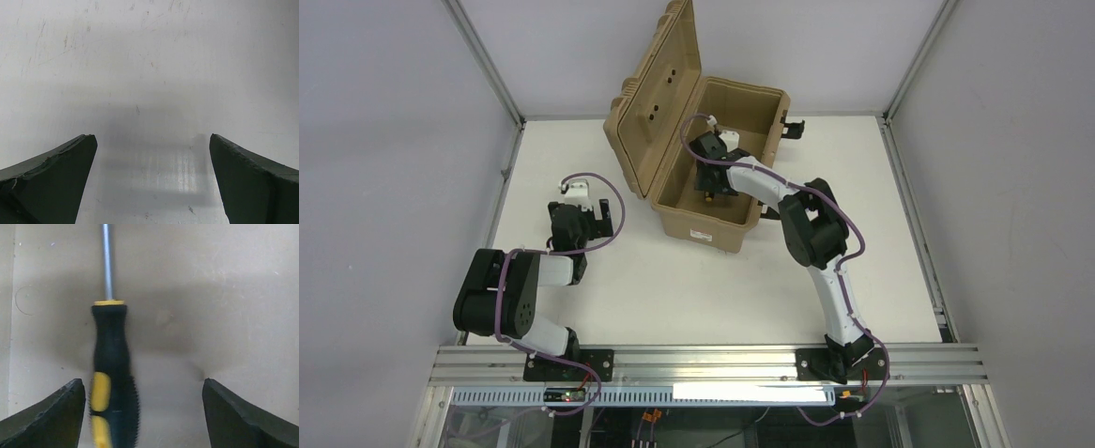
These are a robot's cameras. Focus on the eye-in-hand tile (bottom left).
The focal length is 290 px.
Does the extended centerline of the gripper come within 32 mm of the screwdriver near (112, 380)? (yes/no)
Yes
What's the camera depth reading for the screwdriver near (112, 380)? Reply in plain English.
It's 152 mm away.
